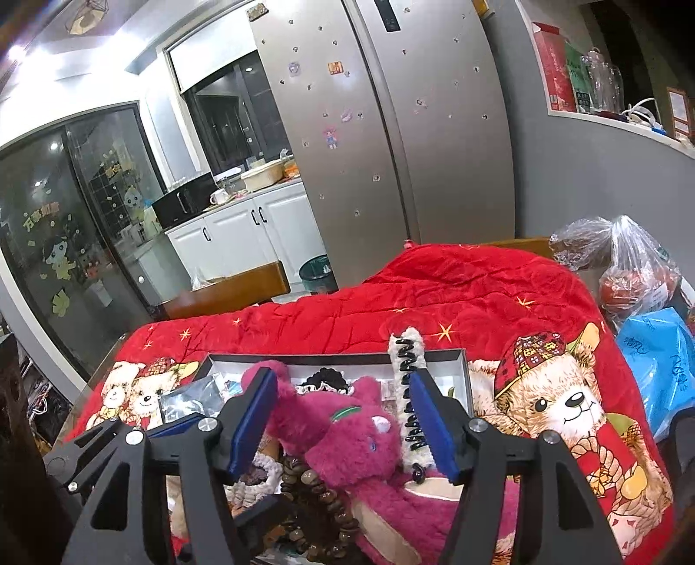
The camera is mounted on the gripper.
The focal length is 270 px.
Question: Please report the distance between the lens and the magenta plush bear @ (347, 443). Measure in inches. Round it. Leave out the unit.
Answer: 6

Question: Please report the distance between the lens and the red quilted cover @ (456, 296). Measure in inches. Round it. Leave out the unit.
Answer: 13

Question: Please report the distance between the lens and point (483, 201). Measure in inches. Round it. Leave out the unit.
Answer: 37

